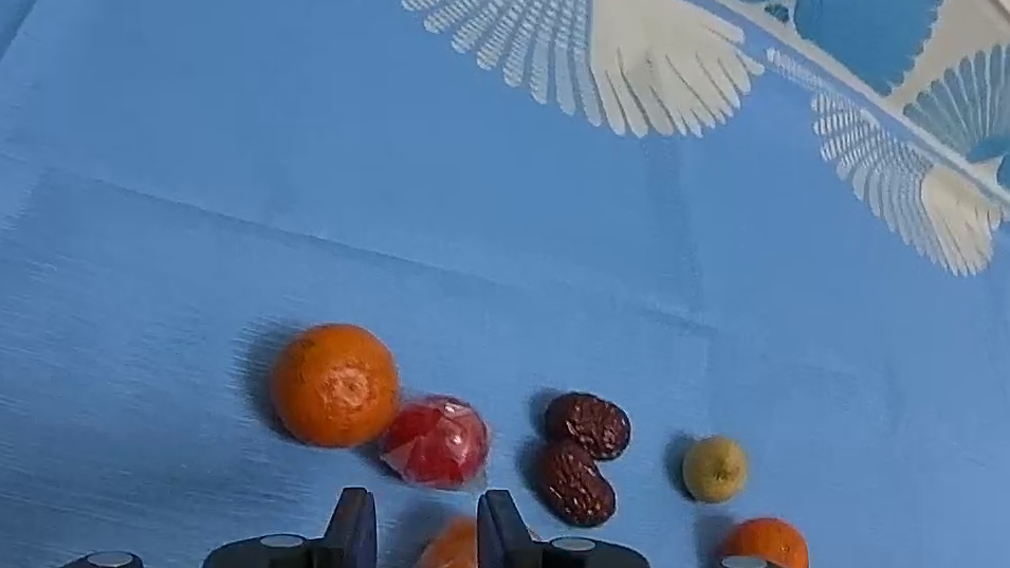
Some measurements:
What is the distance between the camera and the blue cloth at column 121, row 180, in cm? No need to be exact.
Around 26 cm.
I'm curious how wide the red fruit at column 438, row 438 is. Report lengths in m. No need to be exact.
Probably around 0.03 m.
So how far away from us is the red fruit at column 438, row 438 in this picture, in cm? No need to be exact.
Looks like 23 cm.
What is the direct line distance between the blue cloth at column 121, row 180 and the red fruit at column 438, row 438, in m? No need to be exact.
The distance is about 0.14 m.
